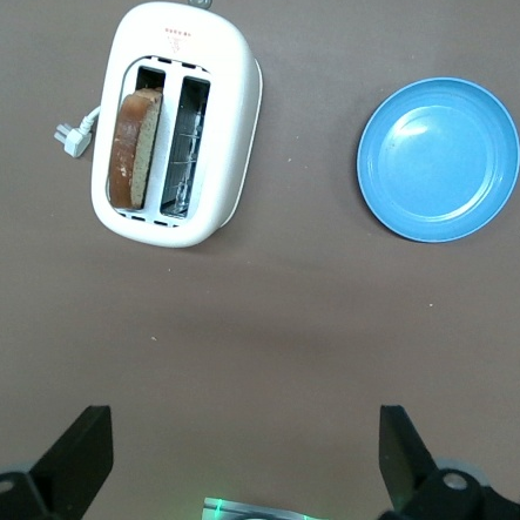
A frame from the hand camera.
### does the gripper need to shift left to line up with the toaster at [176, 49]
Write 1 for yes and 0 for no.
1

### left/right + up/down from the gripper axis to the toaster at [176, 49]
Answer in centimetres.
7.8 centimeters left, 21.2 centimeters up.

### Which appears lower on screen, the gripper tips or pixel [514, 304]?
The gripper tips.

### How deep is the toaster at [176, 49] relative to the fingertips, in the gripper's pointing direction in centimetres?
25.5 centimeters.

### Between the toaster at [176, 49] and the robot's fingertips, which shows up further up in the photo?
The toaster at [176, 49].

